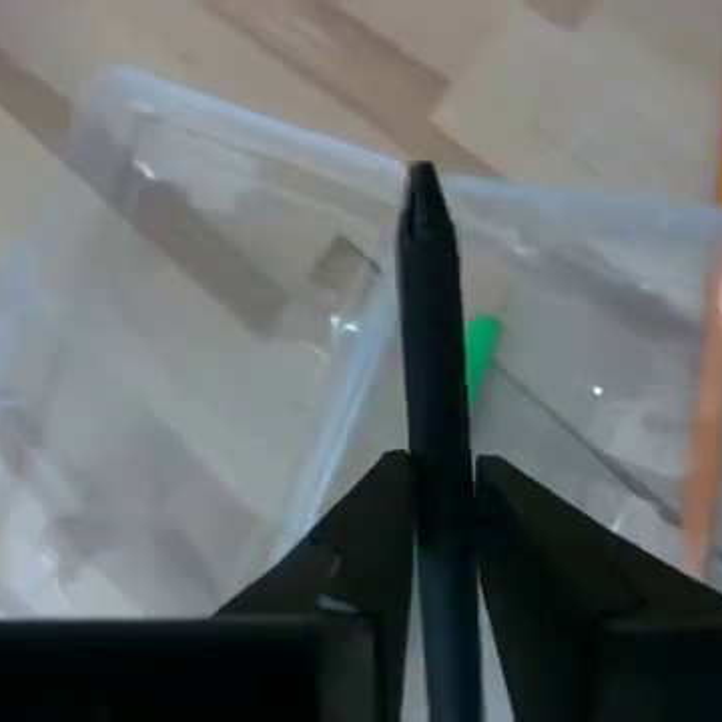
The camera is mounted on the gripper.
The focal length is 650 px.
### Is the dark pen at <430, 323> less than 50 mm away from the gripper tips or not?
yes

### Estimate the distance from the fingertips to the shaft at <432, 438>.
approx. 0.7 in

